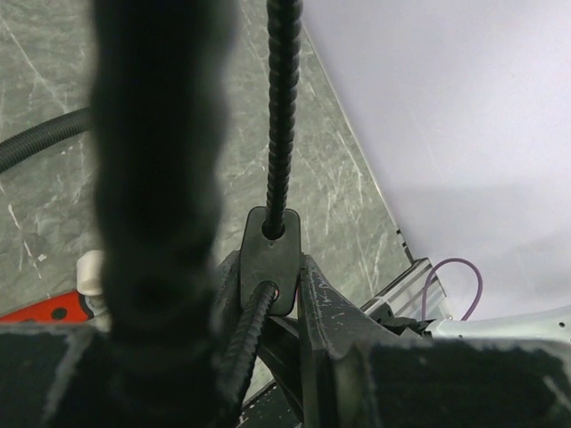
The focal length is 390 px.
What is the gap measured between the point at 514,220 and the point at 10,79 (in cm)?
77.1

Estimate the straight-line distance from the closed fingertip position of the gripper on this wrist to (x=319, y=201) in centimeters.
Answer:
52.8

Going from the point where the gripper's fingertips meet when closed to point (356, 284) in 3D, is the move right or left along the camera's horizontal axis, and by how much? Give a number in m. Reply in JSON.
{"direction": "right", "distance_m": 0.128}

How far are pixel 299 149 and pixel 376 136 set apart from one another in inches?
8.83

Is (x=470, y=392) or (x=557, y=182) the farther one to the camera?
(x=557, y=182)

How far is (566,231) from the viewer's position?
2.046 ft

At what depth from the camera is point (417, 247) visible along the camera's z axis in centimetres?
82.5

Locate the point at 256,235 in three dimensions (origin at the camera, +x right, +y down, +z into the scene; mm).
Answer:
(-9, 7, 120)

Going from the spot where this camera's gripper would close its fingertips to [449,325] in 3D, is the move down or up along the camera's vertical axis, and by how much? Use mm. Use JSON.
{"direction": "down", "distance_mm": 129}

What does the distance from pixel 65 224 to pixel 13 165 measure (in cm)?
7.9

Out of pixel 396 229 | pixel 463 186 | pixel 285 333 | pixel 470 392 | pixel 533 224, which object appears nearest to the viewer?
pixel 470 392

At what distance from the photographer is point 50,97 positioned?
1.467ft

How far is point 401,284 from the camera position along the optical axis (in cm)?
73.8

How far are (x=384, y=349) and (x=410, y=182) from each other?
0.804m

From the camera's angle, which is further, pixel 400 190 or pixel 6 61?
pixel 400 190

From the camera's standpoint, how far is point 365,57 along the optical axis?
2.565 ft

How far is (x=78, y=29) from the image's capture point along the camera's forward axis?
1.625 ft

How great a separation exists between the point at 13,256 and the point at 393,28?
0.706 meters

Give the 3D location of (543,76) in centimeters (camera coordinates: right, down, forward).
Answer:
(40.0, -21.3, 58.6)

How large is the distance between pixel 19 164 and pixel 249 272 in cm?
40.3

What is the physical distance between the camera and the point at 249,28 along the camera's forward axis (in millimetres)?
694

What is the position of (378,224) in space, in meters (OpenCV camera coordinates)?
(0.184, 0.020, 0.756)

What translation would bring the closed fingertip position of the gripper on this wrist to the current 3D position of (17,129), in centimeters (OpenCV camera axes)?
(-28.5, -10.9, 26.7)

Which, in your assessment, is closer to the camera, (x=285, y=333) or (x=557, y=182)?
(x=285, y=333)

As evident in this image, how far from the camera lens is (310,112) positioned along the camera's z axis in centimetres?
72.8

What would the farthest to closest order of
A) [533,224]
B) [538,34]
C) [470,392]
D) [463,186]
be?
[463,186] > [533,224] > [538,34] > [470,392]

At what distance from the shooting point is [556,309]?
0.431 metres
